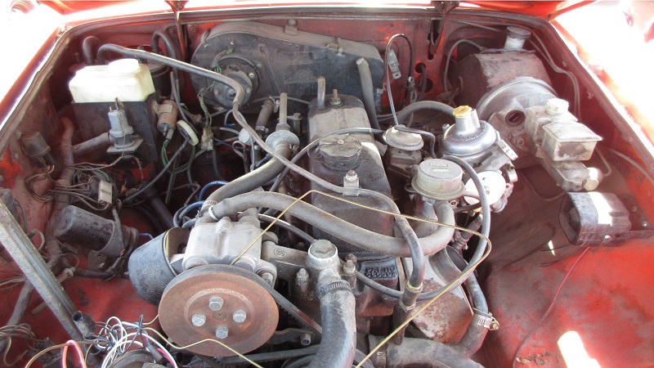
Question: Which sits closer to the camera, the black rubber hose seen at (x=338, y=223) or the spot at (x=595, y=211), in this frame? Tell me briefly.
Answer: I'd say the black rubber hose seen at (x=338, y=223).

Question: Which is closer: the spot at (x=153, y=279), the spot at (x=520, y=78)? Tell me briefly.
Answer: That would be the spot at (x=153, y=279).

Question: What's the depth to the spot at (x=560, y=306) (cm)? Tell me briefly.
Answer: I'd estimate 104.9 cm.

Question: Estimate, in the real 3D scene, the distance from the black rubber hose seen at (x=338, y=223) to the spot at (x=520, y=78). Measure in cm. Tell me briefly.
Answer: Around 60.6 cm, point to point.

Question: Give the 3D distance separating the spot at (x=560, y=306) and the spot at (x=153, y=279). Measure in cm. Tell me briefly.
Answer: ~72.0 cm

